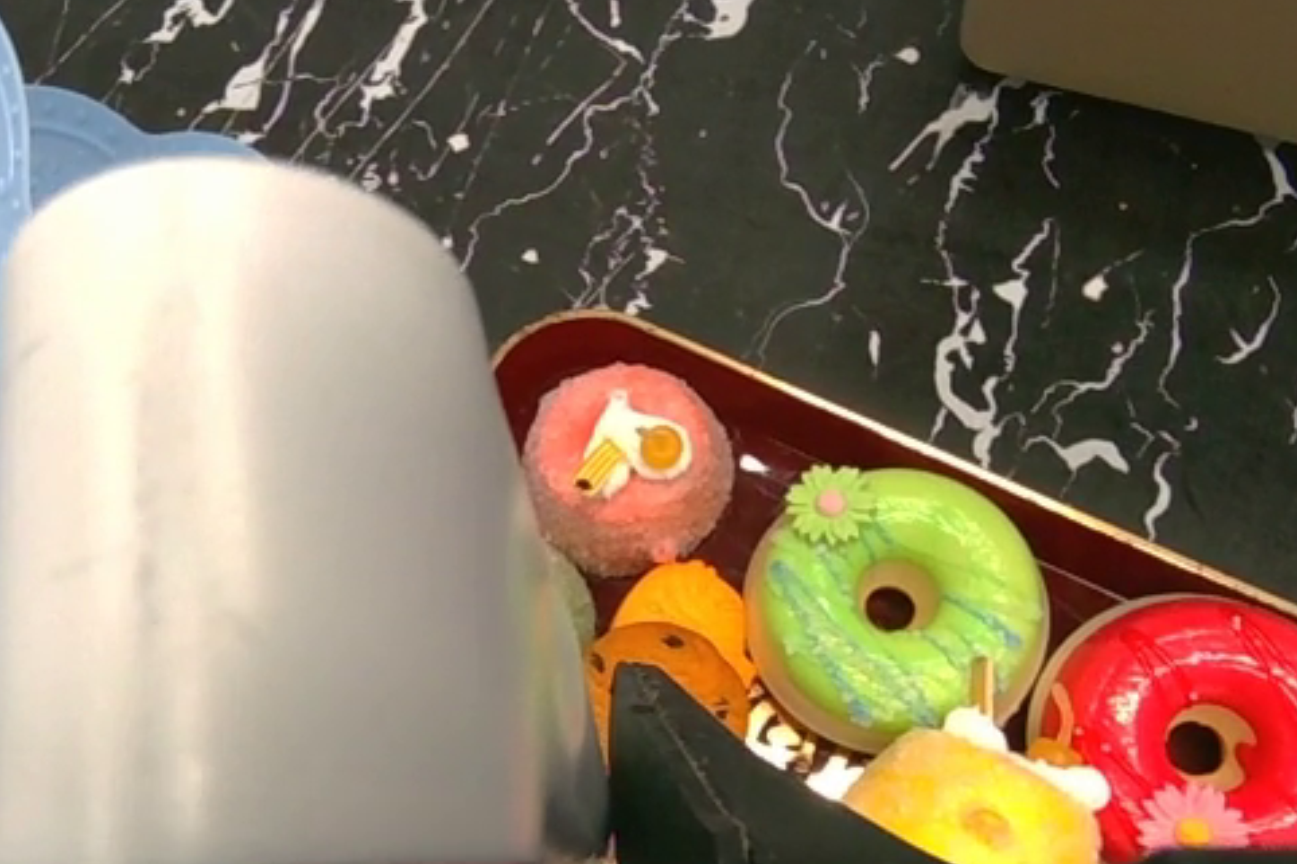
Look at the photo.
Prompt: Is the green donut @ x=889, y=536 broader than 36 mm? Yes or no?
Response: Yes

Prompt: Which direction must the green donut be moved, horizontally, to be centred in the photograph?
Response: Left

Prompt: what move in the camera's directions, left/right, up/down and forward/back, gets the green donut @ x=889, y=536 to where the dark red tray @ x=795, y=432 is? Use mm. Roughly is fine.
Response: 13 mm to the left, 28 mm up and 34 mm forward

